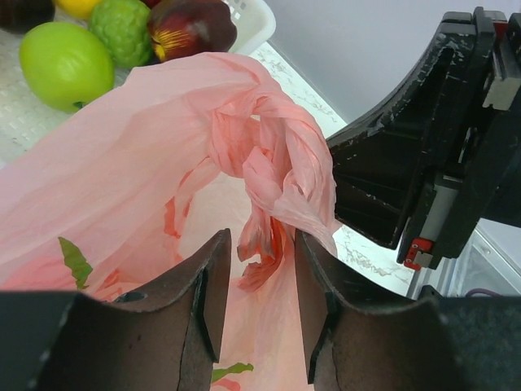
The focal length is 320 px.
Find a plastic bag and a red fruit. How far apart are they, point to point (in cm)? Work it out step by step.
Plastic bag: pixel (167, 162), depth ≈ 19.8 cm
Red fruit: pixel (185, 28), depth ≈ 29.4 cm
Difference in the image plane ≈ 13.6 cm
Depth difference = 29.4 − 19.8 = 9.6 cm
Total distance = √(difference in the image plane² + depth difference²) = √(13.6² + 9.6²) = 16.6 cm
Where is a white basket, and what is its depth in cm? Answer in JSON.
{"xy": [28, 120], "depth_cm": 32.2}
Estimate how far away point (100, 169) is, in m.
0.182
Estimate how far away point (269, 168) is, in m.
0.157
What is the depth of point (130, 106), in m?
0.165
